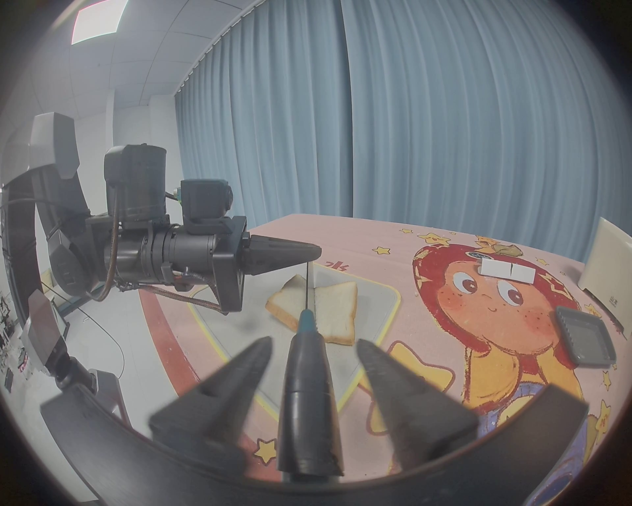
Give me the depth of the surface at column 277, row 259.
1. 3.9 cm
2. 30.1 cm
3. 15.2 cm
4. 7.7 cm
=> 3. 15.2 cm
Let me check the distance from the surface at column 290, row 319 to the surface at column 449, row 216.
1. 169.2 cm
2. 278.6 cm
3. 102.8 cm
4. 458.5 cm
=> 3. 102.8 cm
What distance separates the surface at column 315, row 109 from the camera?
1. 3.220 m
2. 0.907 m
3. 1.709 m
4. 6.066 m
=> 2. 0.907 m
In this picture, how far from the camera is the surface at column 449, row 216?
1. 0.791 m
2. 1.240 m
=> 1. 0.791 m
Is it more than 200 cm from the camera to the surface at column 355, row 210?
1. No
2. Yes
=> 1. No
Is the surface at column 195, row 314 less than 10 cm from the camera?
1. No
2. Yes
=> 1. No
